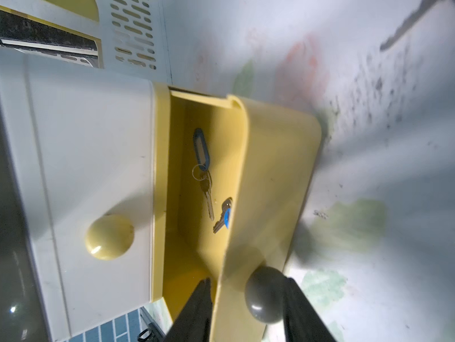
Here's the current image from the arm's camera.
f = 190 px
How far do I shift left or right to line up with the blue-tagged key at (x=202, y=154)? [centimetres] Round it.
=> Left: 5 cm
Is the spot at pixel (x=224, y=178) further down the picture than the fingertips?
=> No
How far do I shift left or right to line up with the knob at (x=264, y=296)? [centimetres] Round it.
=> Right: 1 cm
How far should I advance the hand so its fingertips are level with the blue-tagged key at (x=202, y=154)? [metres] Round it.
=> 0.15 m
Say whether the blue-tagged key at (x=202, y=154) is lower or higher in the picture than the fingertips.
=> Higher
